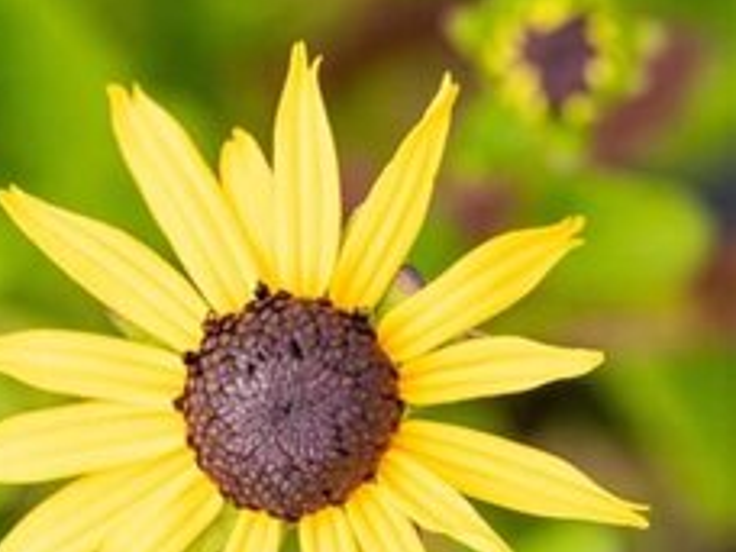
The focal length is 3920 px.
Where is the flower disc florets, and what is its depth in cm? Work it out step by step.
Location: (288, 405)
Edge pixels: (272, 514), (308, 301)
Size in pixels = √((308 - 272)² + (514 - 301)²) = 216 px
True size ≈ 1.7 cm
Depth = focal length · true size / size in pixels = 3920 · 1.7 / 216 = 30.9 cm
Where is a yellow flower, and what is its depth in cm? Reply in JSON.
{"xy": [272, 395], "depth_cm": 31.3}
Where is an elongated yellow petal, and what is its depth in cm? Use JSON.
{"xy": [59, 443], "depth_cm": 31.0}
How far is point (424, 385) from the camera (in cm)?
30.9
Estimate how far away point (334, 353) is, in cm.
31.3
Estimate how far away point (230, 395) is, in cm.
31.4
